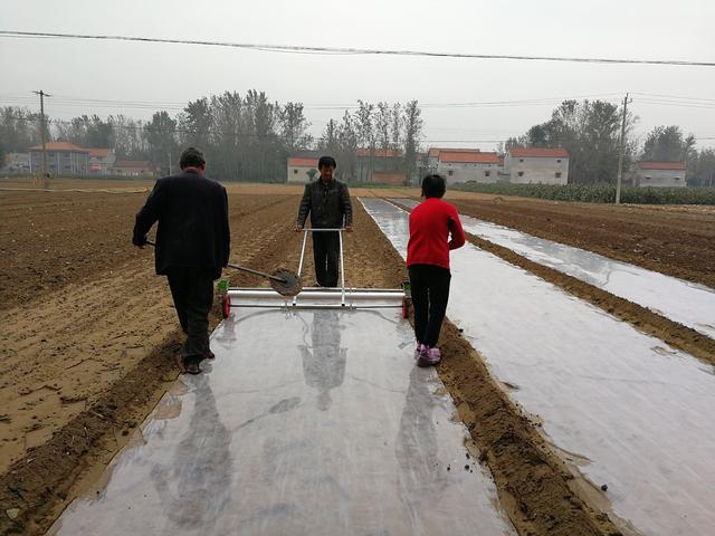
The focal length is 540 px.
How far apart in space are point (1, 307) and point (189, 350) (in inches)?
137

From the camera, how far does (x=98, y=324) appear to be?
5914 millimetres

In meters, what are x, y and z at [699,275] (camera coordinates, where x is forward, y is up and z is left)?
(9.81, -0.13, -6.25)

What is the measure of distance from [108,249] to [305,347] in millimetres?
8121

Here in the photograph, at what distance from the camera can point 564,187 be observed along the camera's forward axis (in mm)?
47469

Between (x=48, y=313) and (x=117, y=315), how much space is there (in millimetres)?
831

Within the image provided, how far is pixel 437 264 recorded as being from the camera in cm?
473

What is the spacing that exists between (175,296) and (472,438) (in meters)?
2.79

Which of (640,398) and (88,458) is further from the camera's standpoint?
(640,398)

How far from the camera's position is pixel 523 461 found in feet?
10.2

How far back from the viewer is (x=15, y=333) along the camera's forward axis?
5.53 m

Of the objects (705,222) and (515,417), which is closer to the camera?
(515,417)

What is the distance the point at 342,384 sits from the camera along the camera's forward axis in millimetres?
4281

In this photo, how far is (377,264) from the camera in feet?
34.5

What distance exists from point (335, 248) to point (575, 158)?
8030 cm

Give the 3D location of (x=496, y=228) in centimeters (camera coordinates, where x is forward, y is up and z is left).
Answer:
(1848, 136, -478)

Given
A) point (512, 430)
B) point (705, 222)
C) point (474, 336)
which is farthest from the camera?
point (705, 222)

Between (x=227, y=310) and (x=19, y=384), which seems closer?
(x=19, y=384)

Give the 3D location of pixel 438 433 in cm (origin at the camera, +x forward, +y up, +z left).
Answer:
(350, -108, -53)

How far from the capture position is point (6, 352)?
4930 mm

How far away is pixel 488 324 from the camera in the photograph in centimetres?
620

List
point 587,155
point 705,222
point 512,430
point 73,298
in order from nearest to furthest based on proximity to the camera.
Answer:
1. point 512,430
2. point 73,298
3. point 705,222
4. point 587,155

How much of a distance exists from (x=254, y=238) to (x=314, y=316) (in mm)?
8463
